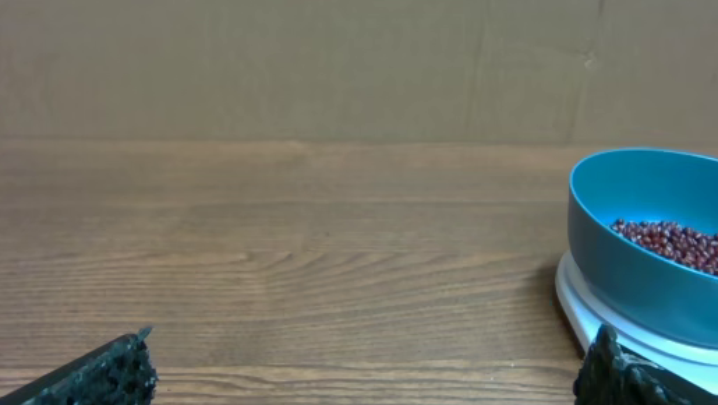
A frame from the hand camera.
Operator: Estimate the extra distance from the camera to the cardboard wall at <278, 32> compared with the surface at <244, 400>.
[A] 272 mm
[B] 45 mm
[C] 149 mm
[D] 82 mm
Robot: [A] 272 mm
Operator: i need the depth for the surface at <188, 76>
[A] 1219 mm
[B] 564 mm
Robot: [B] 564 mm
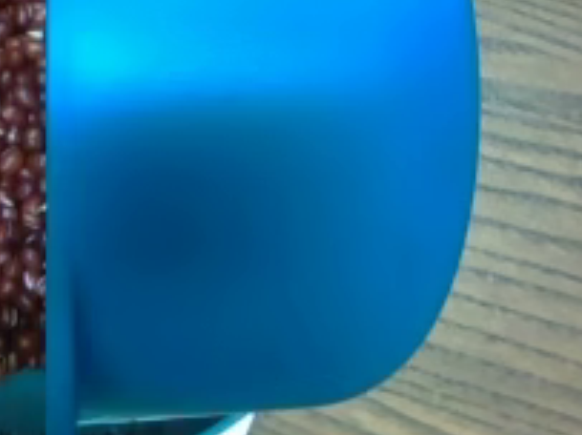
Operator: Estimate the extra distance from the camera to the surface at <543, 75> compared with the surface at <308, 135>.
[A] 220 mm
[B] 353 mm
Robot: [A] 220 mm
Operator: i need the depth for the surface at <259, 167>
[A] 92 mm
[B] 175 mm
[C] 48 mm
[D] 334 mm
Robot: [A] 92 mm
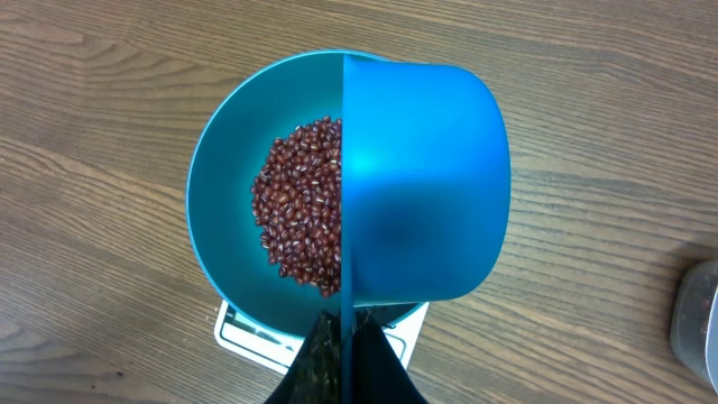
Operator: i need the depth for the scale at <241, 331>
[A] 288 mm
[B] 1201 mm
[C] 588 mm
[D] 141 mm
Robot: [A] 288 mm
